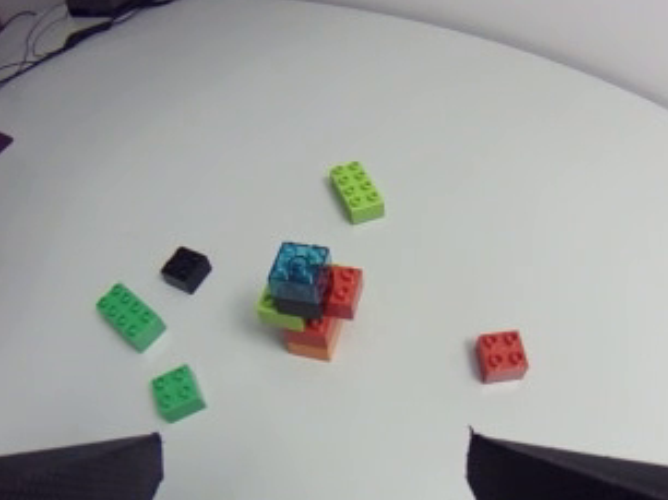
After releasing the blue brick at pixel [304, 258], which way in the camera image should the wrist move to get to the green brick at pixel [125, 311], left or right?
Left
Suppose the image is cut in two down the middle and only the right piece is saved. Is the green brick at pixel [125, 311] in the saved piece?
No
